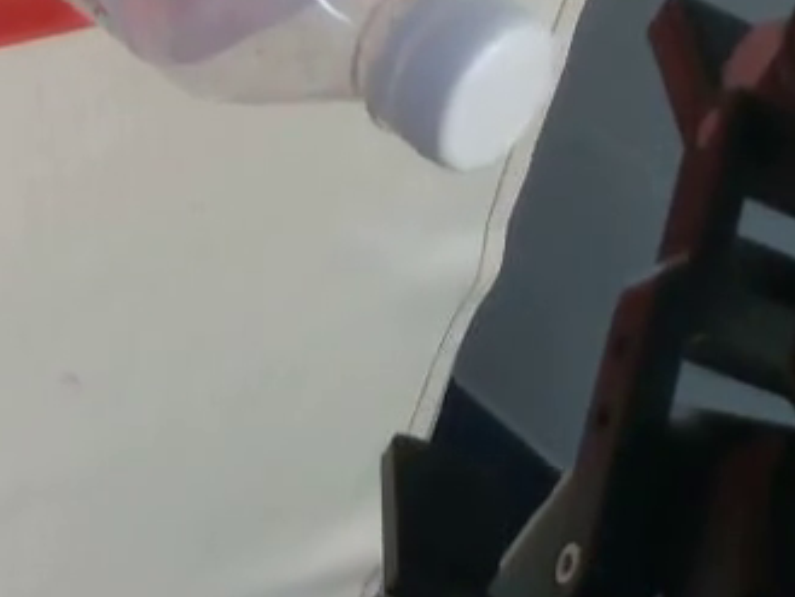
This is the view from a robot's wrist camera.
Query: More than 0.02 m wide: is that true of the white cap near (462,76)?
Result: yes
